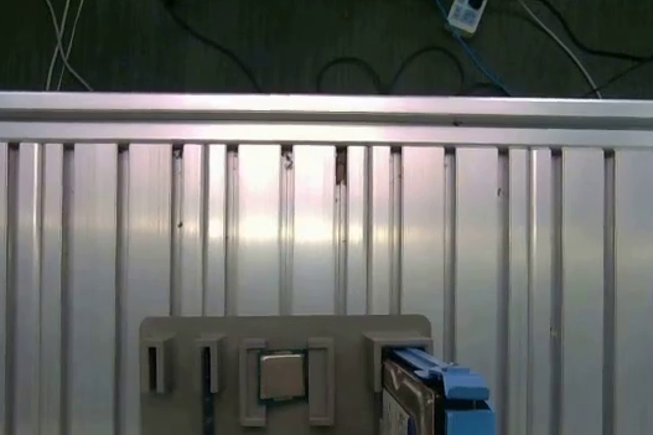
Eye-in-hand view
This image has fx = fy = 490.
**Once the image is turned upside down by a half-turn rotation, is the disk near [409, 421] on the right or left of the chip near [281, 376]?**
left

**Imagine showing someone this image flipped left-to-right; which object would they see farther right, the chip near [281, 376] or the disk near [409, 421]?**
the chip

